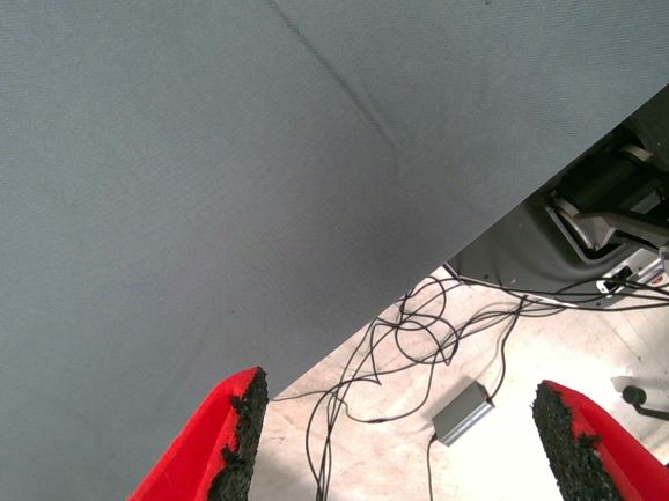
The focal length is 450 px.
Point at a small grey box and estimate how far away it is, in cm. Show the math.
Location: (465, 410)
Opposite edges: (436, 435), (487, 391)
Size in pixels = sqrt((487 - 436)^2 + (435 - 391)^2) = 67 px
Physical size ≈ 22.2 cm
Depth = focal length * physical size / size in pixels = 450 * 22.2 / 67 = 149.1 cm
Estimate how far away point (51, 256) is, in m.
0.229
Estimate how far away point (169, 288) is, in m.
0.243
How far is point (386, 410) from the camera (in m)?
1.474
